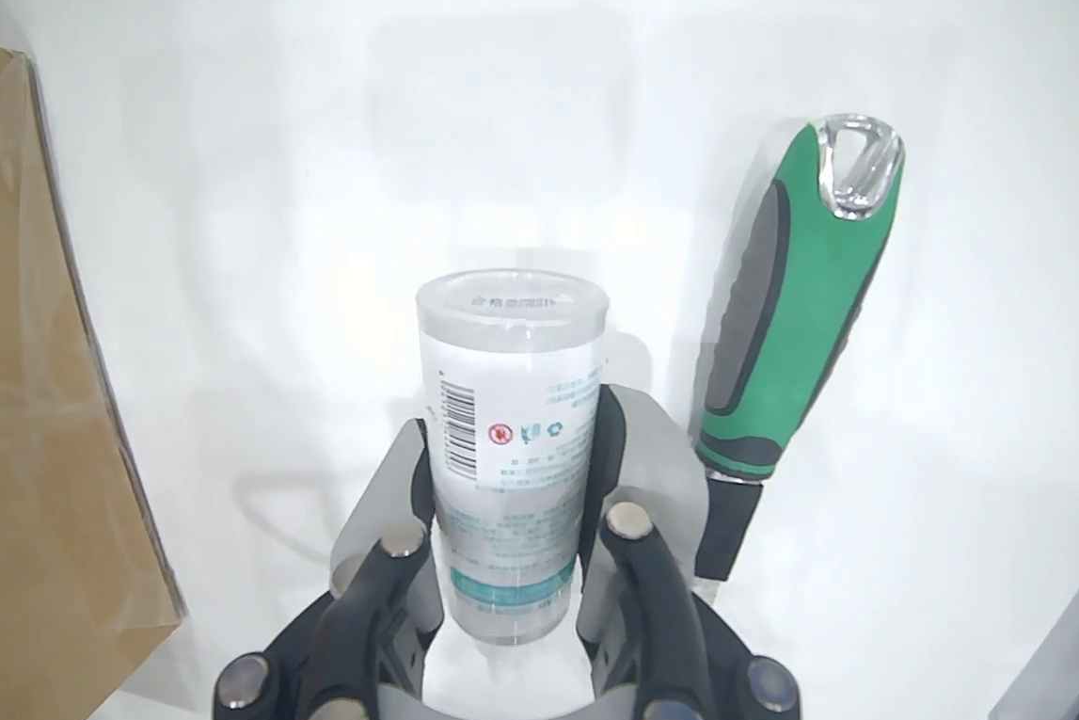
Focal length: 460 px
**If I crop a thin strip at a time from the right side, which of the white labelled plastic bottle located at [509, 345] or the green handle stays in the picture longer?**
the white labelled plastic bottle

**Would the white labelled plastic bottle located at [509, 345] have to move leftward in the image to sit directly above or below the green handle?**
no

